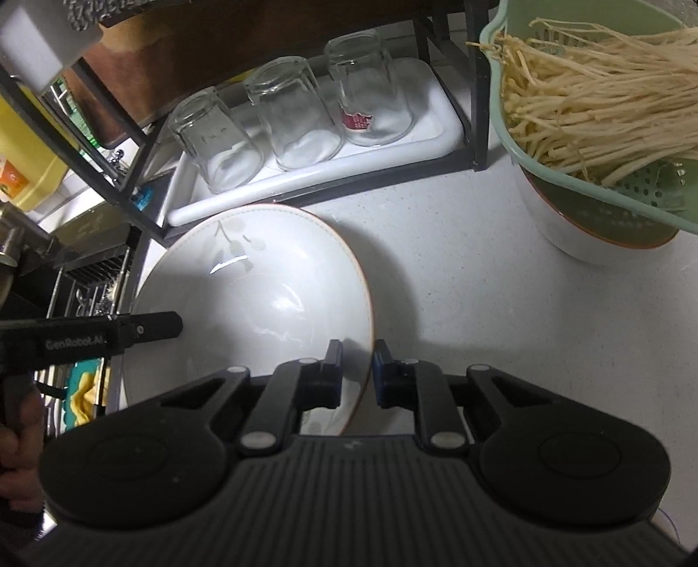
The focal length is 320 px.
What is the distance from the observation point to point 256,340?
0.192 metres

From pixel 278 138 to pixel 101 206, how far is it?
0.326 metres

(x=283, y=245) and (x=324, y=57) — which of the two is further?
(x=324, y=57)

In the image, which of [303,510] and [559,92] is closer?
[303,510]

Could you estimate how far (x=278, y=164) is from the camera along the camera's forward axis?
0.887 feet

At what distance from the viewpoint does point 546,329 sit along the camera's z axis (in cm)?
16.4

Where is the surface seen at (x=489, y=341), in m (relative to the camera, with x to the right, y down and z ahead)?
(0.078, 0.043, 0.170)

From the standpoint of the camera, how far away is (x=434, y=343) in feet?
0.586

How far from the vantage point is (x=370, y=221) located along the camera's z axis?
0.228 metres

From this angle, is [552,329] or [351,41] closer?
[552,329]

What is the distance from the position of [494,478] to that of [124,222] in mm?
422

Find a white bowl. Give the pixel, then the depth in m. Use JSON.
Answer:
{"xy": [580, 240], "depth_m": 0.133}

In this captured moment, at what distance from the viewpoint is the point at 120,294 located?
291 mm

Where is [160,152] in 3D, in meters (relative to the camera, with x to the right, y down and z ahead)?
(-0.250, -0.147, 0.346)

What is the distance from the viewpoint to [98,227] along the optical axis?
1.128ft

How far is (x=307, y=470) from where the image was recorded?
47 millimetres

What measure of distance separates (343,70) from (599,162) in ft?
0.616

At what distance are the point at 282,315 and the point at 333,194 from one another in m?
0.104
